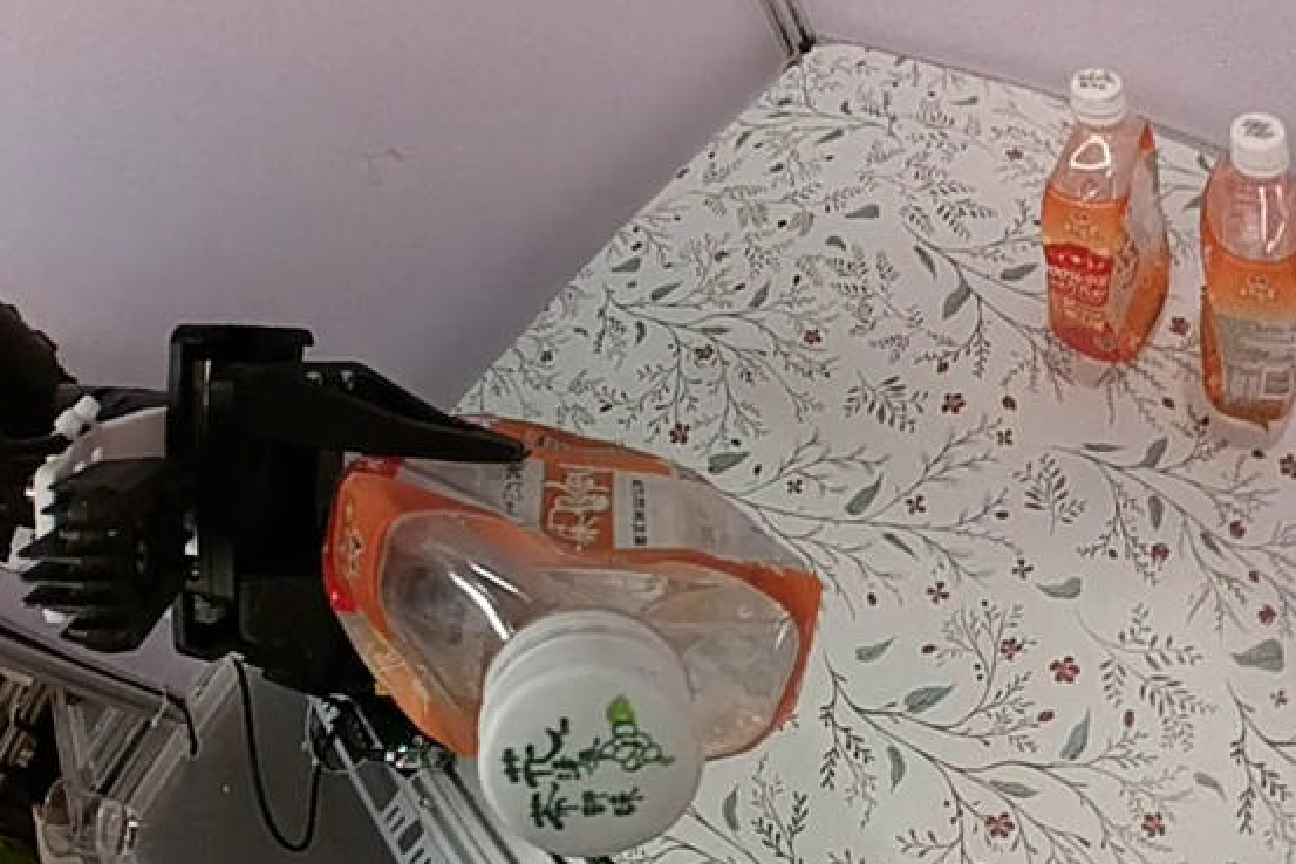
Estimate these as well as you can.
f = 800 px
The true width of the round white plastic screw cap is 3 cm.
